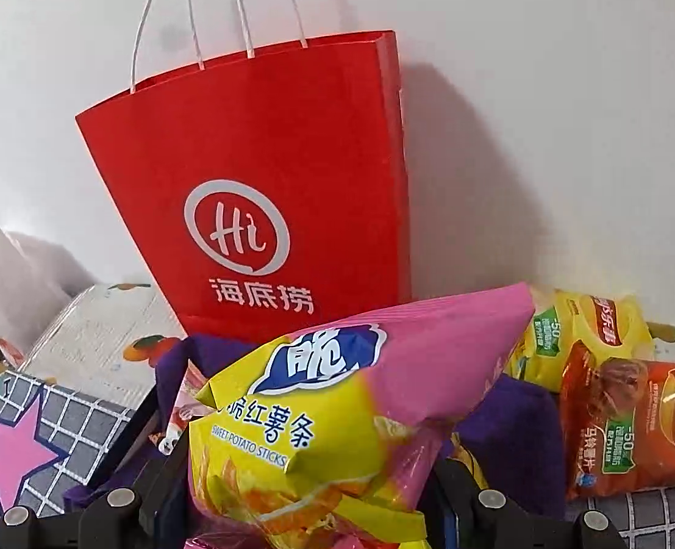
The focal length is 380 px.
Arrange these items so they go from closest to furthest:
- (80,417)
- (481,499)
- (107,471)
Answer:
(481,499), (107,471), (80,417)

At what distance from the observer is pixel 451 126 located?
0.294m

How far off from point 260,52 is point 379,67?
0.479 ft

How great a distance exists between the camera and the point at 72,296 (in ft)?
1.802

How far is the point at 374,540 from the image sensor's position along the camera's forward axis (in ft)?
0.214

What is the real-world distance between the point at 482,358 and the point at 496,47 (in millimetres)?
280

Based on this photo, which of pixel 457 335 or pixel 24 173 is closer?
pixel 457 335

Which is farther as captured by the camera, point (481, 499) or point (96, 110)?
point (96, 110)

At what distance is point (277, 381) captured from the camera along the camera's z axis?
3.18 inches

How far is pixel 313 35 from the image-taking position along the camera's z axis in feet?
0.872

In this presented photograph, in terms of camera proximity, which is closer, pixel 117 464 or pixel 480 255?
pixel 117 464

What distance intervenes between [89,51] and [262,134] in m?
0.286

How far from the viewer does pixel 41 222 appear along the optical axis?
47.7 centimetres

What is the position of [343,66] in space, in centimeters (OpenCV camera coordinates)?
(0.5, -10.9, 17.5)

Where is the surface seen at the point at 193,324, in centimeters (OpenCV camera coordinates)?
(-14.5, 4.8, 35.7)

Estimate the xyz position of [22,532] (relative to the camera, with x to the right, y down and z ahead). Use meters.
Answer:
(-0.065, 0.051, 0.042)

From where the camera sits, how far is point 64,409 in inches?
12.31

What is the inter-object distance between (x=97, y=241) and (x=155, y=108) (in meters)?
0.361

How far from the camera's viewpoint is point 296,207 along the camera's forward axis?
236 millimetres

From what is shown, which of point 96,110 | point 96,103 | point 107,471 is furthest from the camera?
point 96,103

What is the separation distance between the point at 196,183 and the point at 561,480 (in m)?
0.319

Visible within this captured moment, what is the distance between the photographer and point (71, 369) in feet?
1.215

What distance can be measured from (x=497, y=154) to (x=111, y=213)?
0.459 meters
